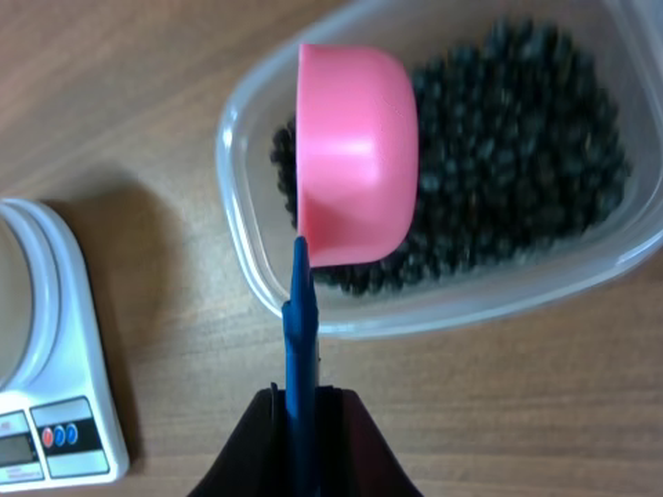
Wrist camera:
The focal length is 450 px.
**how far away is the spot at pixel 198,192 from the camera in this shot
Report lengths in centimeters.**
Approximately 28.5 centimeters.

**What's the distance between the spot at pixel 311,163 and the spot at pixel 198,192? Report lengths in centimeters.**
Straight line: 18.1 centimeters.

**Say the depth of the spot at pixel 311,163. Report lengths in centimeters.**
12.3 centimeters.

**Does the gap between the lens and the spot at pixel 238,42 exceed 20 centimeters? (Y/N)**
Y

